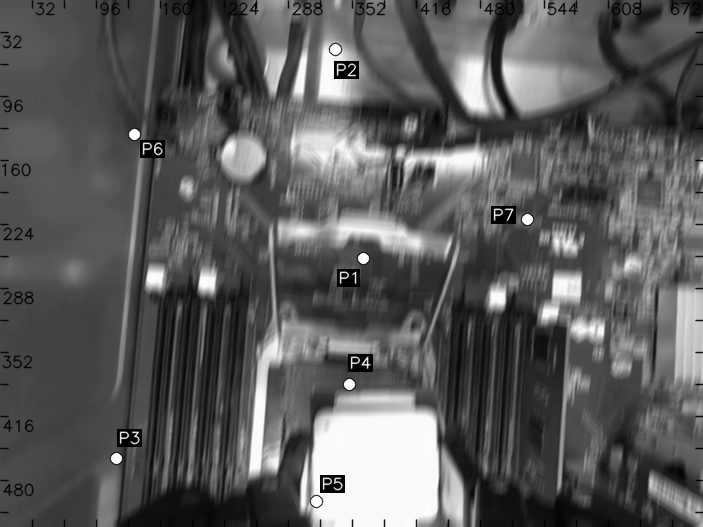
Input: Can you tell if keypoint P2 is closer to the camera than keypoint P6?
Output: No.
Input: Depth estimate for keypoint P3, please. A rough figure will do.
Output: 0.18 metres.
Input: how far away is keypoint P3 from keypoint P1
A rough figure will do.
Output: They're about 0.13 metres apart.
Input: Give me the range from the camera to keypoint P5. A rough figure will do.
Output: The camera is 0.15 metres from keypoint P5.
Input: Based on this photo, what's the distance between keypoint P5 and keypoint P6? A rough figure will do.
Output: My estimate is 0.16 metres.
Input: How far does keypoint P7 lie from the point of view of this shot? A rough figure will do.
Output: Close to 0.19 metres.
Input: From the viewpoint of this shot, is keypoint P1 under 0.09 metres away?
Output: No.
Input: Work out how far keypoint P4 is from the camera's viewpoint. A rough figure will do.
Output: Looks like 0.18 metres.
